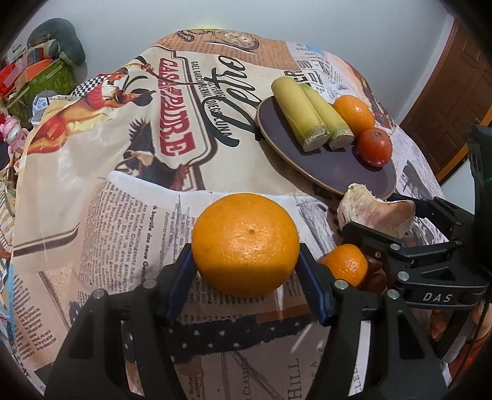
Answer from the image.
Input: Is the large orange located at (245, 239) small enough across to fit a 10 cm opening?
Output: yes
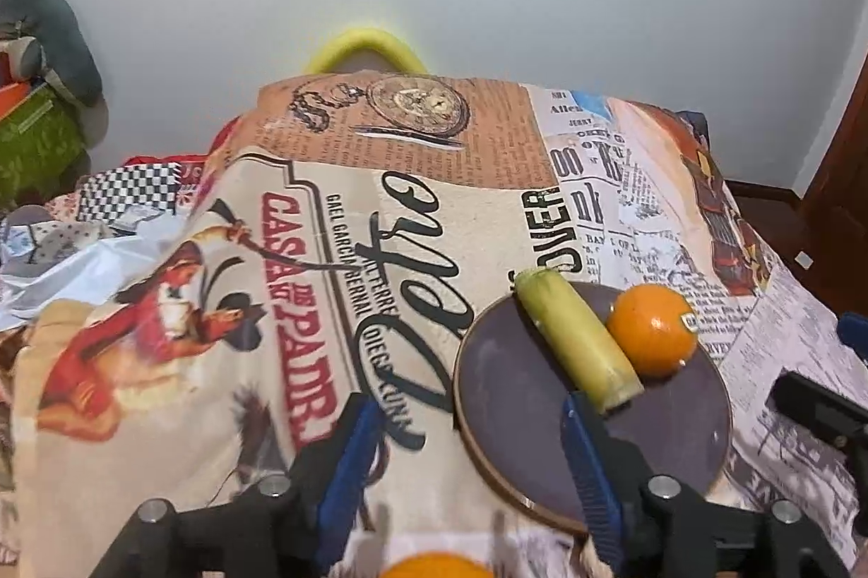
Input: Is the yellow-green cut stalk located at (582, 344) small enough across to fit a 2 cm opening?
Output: no
